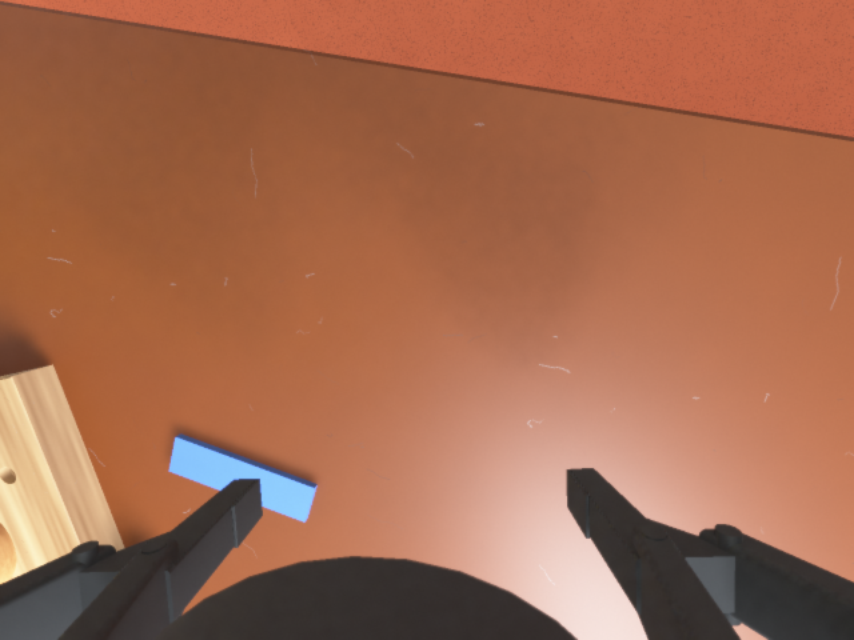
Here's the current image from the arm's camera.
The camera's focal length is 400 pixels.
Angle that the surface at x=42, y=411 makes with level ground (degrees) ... 90
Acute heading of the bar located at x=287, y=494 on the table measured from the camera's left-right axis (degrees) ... 18
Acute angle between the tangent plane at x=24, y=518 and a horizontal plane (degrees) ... 0
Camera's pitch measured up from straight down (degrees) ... 13
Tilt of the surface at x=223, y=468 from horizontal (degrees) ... 0
